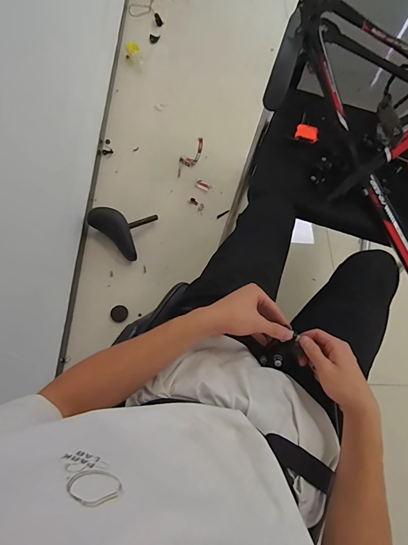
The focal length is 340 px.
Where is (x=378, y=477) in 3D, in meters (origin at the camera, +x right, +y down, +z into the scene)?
(0.208, 0.245, 0.402)

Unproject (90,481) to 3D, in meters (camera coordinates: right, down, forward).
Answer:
(-0.083, 0.153, 0.246)

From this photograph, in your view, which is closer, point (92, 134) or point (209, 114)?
point (92, 134)

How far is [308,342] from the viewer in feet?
1.647

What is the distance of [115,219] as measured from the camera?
1.165m

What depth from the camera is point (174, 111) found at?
61.29 inches

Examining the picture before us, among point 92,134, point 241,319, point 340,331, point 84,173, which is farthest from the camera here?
point 92,134

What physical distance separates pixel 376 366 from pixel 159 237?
0.881m

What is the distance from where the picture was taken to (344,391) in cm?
45.0

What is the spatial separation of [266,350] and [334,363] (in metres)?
0.102

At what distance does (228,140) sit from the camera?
4.773 ft

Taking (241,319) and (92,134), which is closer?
(241,319)

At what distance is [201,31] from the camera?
5.790ft

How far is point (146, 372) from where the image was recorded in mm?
446

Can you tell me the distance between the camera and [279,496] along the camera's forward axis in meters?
0.355

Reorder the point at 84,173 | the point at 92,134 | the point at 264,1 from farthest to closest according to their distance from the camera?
the point at 264,1, the point at 92,134, the point at 84,173

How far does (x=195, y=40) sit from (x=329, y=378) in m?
1.870

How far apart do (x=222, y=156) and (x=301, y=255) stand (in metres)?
0.529

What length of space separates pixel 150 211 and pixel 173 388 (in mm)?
915

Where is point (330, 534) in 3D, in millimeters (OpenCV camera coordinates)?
(148, 307, 395)

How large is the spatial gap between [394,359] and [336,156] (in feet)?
2.382

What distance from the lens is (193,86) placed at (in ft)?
5.381
